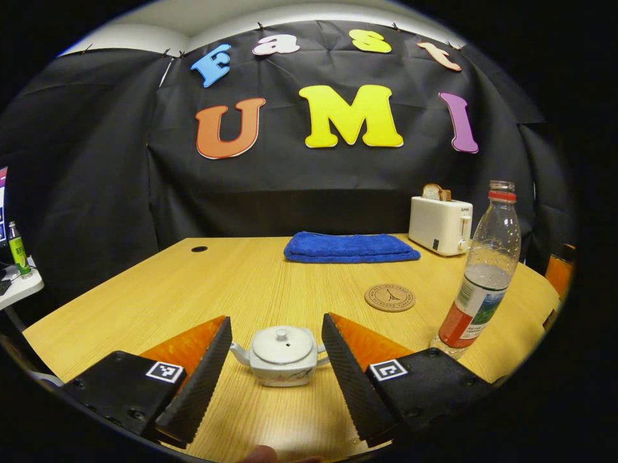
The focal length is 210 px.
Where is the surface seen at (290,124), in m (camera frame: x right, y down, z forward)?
(-0.053, -0.430, 0.628)

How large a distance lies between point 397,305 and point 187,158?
87.0 centimetres

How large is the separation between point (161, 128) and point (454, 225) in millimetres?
1150

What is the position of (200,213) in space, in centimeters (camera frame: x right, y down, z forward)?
(-42.4, -8.1, 71.8)

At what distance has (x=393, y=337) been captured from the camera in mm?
208

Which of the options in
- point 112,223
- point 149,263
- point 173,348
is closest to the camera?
point 173,348

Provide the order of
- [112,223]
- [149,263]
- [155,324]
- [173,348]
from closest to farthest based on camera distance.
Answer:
[173,348] < [155,324] < [149,263] < [112,223]

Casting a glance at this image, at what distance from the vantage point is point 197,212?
720 millimetres

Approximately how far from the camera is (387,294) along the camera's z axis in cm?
30.9

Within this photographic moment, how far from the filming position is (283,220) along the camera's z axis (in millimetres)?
691

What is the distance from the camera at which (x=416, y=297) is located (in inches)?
11.68

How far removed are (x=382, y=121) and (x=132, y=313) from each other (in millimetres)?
864

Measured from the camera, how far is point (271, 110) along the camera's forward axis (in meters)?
0.629

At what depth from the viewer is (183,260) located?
0.458 meters

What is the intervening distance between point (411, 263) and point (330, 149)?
0.465 m

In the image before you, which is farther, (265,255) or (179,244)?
(179,244)

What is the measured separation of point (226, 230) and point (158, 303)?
0.494 m

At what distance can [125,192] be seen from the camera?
21.85 inches

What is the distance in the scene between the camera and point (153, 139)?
24.59 inches

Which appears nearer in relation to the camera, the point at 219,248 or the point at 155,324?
the point at 155,324

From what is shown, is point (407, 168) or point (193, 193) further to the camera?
point (193, 193)

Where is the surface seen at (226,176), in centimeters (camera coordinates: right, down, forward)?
(-29.5, -23.0, 67.1)

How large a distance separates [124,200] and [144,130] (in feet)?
1.299
